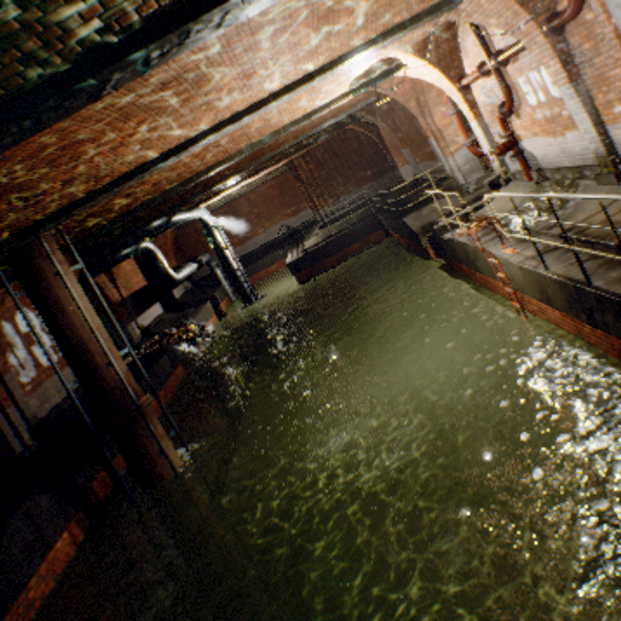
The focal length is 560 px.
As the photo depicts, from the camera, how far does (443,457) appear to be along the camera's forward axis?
1549cm

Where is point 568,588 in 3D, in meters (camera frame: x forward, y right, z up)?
(9.98, 4.26, -4.49)

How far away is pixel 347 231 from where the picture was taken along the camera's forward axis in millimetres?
26580

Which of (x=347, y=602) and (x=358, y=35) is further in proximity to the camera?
(x=347, y=602)

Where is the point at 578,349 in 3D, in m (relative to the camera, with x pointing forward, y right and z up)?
(9.02, 4.25, -0.55)

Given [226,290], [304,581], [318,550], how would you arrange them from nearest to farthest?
[304,581]
[318,550]
[226,290]

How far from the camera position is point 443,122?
17.6 m

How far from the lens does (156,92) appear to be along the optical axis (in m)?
6.66

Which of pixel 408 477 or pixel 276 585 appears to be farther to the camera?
pixel 408 477

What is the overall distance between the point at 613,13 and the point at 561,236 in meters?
3.54

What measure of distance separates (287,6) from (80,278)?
717 inches

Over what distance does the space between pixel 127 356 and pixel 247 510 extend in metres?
9.84

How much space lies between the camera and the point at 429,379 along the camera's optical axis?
1983 cm

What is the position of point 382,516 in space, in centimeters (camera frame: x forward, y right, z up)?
(1489, 181, -503)

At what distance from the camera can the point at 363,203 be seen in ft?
93.4

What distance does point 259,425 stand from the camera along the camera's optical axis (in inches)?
923

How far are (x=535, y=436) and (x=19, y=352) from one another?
13917 mm

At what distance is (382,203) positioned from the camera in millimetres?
27865

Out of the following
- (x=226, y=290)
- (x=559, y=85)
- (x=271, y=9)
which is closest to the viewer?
(x=271, y=9)

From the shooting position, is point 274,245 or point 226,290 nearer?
point 226,290

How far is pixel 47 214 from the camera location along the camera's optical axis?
29.2 ft

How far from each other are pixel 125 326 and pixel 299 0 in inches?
796

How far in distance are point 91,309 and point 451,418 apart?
10468 millimetres
